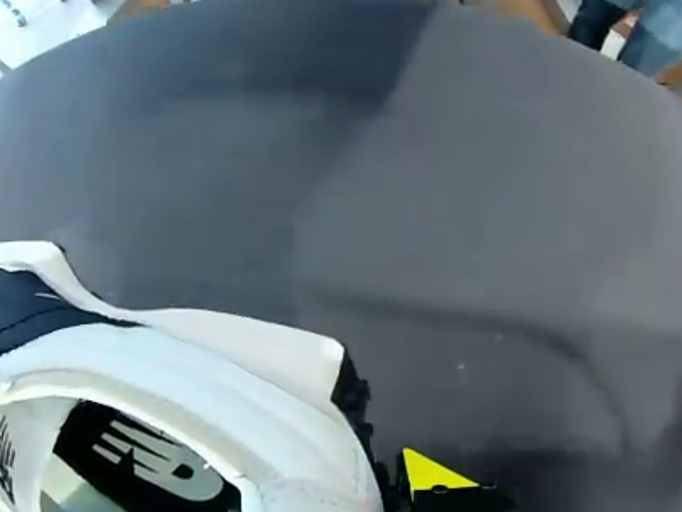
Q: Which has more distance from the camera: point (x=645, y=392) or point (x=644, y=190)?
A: point (x=644, y=190)
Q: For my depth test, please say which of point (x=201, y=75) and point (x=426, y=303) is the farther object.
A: point (x=201, y=75)
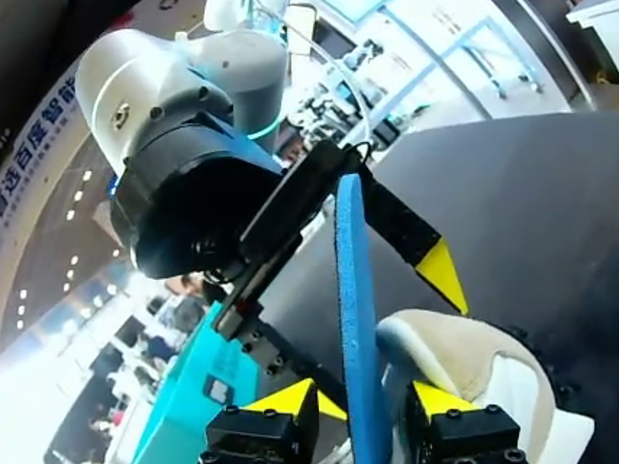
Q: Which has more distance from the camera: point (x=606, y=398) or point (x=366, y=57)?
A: point (x=366, y=57)
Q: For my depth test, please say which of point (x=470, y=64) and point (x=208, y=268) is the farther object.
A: point (x=470, y=64)
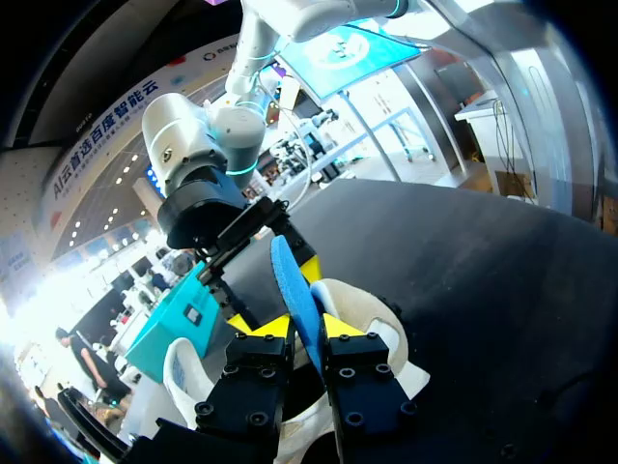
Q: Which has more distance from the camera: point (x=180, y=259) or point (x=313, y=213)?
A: point (x=180, y=259)
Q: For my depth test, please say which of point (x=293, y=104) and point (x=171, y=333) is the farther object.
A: point (x=293, y=104)
